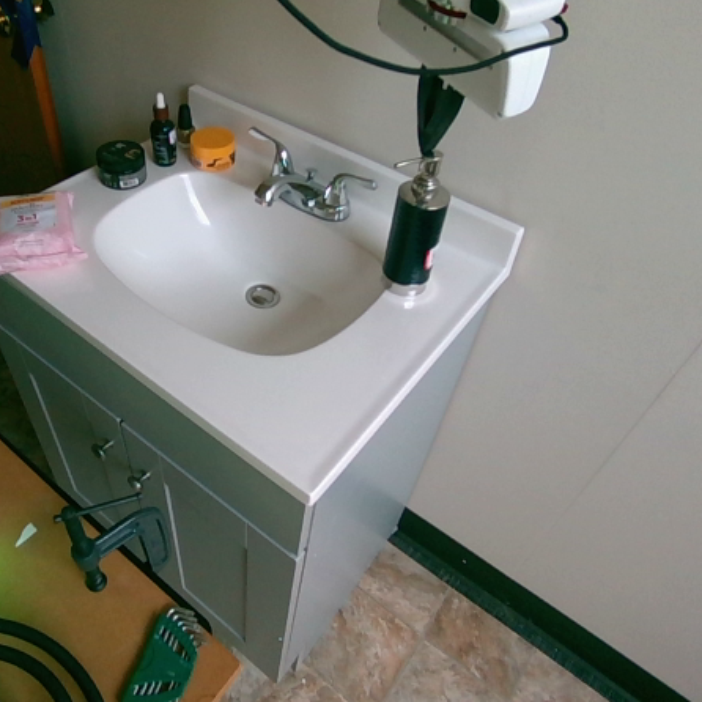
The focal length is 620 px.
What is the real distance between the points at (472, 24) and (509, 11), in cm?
5.4
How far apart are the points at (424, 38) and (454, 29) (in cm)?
4.0
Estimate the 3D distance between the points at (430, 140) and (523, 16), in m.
0.182
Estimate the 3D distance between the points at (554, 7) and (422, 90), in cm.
16.1
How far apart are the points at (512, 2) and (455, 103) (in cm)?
14.4
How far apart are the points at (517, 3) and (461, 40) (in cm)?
7.8
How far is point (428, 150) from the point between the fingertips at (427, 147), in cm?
1.1
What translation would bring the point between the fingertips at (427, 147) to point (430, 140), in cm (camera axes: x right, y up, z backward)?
-0.3, 0.0, 2.4
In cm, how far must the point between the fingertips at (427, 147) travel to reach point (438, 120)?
5.1
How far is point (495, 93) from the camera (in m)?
0.543
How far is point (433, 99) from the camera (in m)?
0.627
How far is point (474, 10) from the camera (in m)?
0.508
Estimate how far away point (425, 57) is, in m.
0.604
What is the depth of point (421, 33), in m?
0.597
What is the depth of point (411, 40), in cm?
61.2
